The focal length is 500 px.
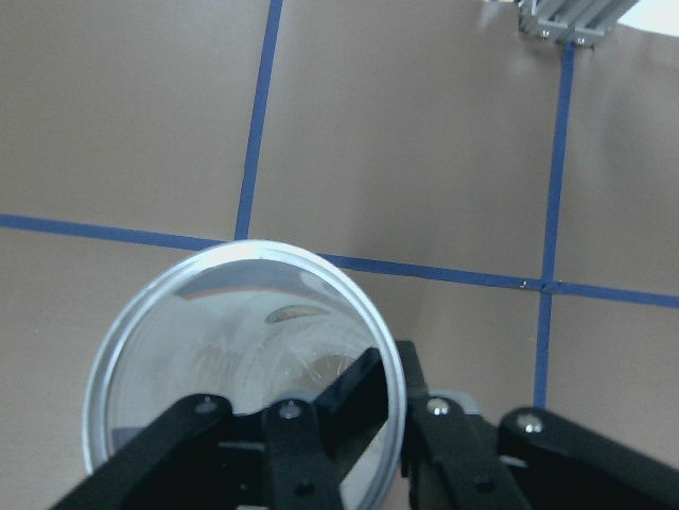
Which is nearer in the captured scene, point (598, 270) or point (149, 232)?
point (149, 232)

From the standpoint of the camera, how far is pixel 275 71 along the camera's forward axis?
0.390 meters

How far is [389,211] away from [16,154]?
0.923 ft

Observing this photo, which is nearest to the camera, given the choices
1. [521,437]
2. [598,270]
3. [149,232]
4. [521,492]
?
[521,492]

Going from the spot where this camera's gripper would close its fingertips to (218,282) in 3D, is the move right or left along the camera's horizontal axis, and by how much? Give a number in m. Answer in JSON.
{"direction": "left", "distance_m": 0.060}

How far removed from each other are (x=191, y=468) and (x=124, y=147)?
1.089 ft

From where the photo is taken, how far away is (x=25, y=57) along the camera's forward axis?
0.374m

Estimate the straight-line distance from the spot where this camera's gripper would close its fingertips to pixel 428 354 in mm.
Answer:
225

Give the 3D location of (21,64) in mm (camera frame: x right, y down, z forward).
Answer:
(-247, -143, 373)

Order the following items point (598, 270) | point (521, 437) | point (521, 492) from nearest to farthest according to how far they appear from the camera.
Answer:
point (521, 492) → point (521, 437) → point (598, 270)

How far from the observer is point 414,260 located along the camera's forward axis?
383mm

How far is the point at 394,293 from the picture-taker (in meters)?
0.379

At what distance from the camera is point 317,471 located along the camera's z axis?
85mm

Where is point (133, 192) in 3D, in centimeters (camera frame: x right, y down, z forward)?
(-16.1, -4.5, 37.0)

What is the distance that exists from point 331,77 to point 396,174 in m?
0.093

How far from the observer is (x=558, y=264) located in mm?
393

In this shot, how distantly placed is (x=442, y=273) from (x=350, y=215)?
0.084 metres

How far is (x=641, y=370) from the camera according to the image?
0.389m

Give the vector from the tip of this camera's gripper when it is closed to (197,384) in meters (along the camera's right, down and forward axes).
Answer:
(-0.073, 0.015, 0.044)

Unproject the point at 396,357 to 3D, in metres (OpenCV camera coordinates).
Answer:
(0.014, 0.031, 0.146)

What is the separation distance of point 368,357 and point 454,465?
58mm

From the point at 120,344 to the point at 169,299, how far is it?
0.86 inches

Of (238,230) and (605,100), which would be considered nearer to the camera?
(238,230)

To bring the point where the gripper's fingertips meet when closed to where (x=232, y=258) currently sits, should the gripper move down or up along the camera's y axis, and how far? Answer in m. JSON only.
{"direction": "up", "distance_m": 0.037}

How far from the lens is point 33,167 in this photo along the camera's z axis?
0.366 metres

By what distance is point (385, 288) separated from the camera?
37.9cm

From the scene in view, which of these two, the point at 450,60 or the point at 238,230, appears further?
the point at 450,60
